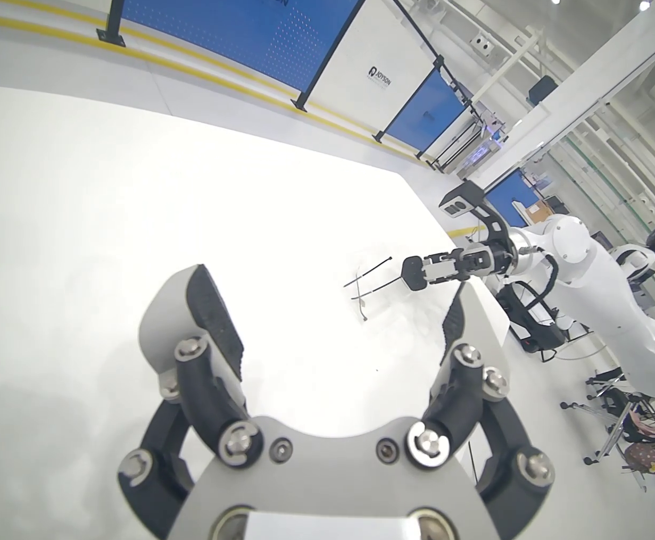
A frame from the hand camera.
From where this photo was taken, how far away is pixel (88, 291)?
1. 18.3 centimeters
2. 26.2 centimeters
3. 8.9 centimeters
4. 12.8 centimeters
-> 1
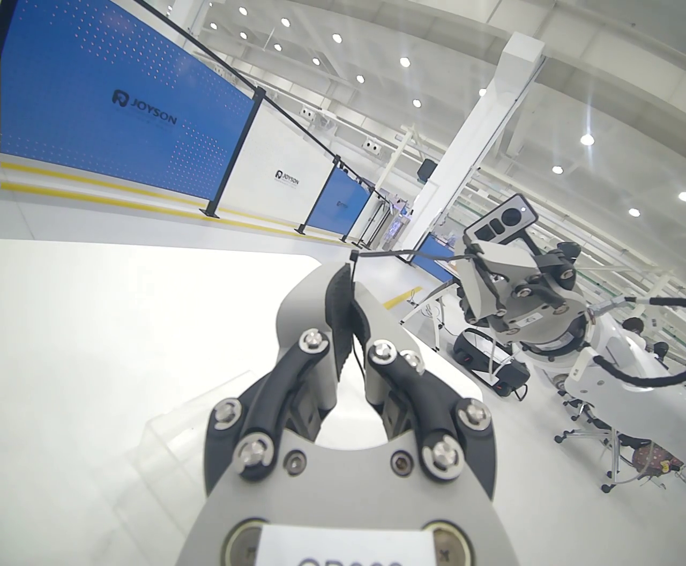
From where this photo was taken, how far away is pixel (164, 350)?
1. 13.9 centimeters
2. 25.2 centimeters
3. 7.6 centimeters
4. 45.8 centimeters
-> 2
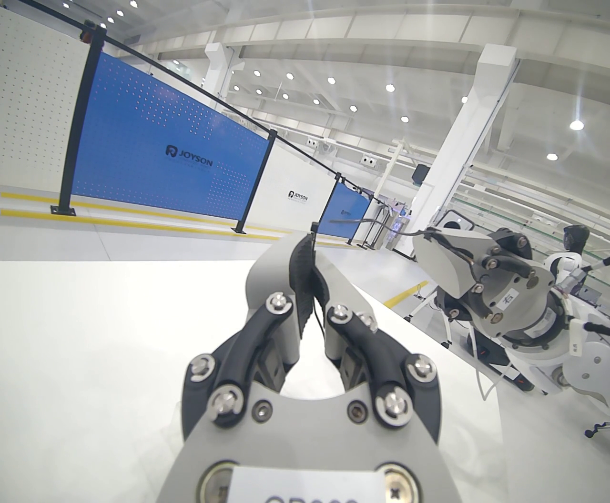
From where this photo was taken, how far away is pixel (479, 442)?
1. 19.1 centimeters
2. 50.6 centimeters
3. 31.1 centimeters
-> 3
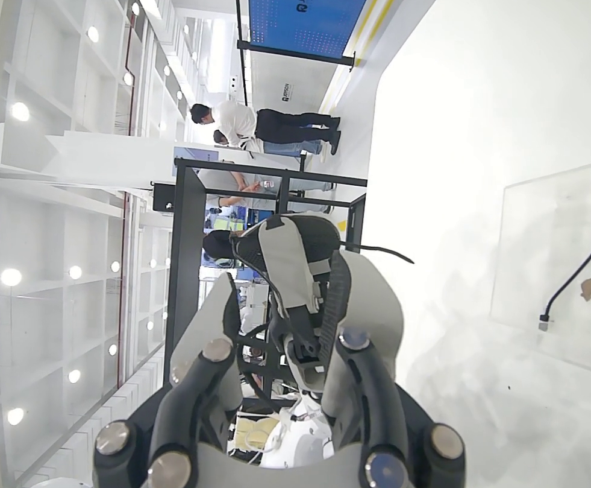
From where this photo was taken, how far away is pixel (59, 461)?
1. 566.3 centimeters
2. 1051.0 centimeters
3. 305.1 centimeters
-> 3
